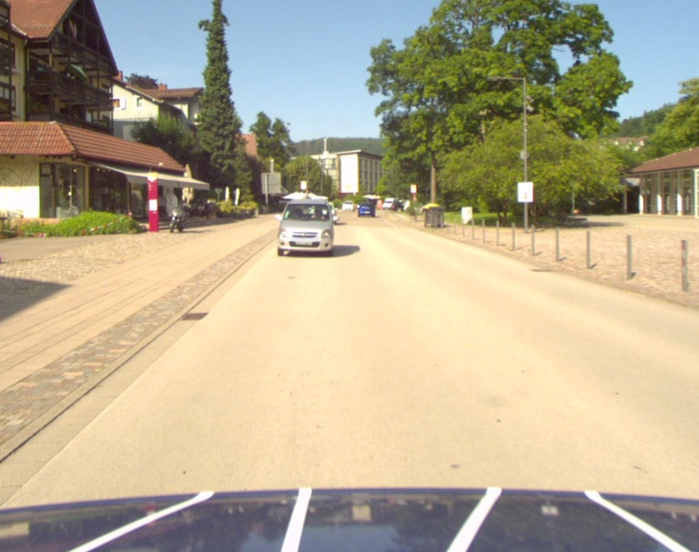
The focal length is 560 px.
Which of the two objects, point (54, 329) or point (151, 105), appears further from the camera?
point (151, 105)

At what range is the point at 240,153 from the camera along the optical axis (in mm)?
59992

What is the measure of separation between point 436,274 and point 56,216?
59.3 ft

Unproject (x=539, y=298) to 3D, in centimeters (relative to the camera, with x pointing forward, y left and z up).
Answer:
(1004, -320, -33)

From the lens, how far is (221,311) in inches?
357

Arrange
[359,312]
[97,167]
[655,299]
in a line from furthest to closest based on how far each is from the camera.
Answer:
[97,167], [655,299], [359,312]

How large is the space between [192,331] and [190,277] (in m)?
4.77

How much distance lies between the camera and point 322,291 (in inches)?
417

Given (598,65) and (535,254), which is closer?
(535,254)

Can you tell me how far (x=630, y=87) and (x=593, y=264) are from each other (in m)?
32.8

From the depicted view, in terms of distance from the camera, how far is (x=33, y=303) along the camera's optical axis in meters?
9.01

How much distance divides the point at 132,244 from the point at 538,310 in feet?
46.7

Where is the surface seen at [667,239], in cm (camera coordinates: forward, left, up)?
(2059, -1103, 139)

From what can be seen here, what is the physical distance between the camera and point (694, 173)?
4052 centimetres

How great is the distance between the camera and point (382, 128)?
62350mm

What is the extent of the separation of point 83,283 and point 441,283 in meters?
7.28

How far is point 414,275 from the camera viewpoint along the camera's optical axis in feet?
41.4

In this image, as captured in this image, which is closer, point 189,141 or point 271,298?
point 271,298

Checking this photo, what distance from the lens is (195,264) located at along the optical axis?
14486 mm

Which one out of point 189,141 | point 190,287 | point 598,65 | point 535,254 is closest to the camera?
point 190,287

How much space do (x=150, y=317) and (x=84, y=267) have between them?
18.8ft

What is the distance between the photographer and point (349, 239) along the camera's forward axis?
23227 mm

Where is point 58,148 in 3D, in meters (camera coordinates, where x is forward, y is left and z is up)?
(21.75, 12.14, 5.25)
